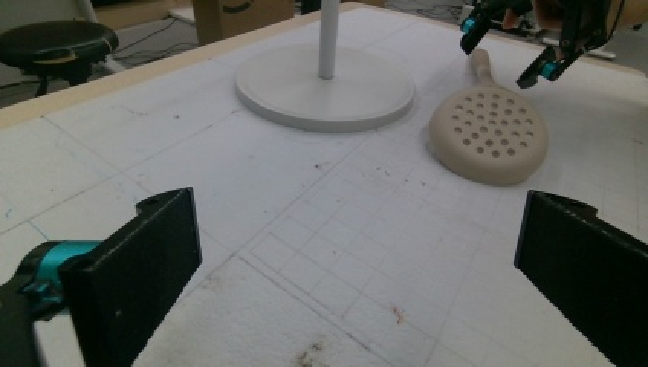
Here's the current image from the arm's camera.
Which of these is closer to the viewer: the spot at (144, 184) or the spot at (362, 110)?
1: the spot at (362, 110)
2: the spot at (144, 184)
-> 2
Estimate the distance that separates the spot at (329, 155) and the spot at (569, 156).
1: 4.5 inches
2: 9.3 inches
-> 2
From where this photo was taken, how far away is the spot at (430, 109)?
1: 14.7 inches
2: 20.8 inches
-> 1
need distance the spot at (558, 262) to the spot at (477, 305)
1: 12.2 inches
2: 7.9 inches
3: 5.1 inches
-> 3
Distance of the spot at (329, 155) from the lens?
1: 8.0 inches
2: 5.5 inches
3: 3.7 inches
4: 11.6 inches
-> 4
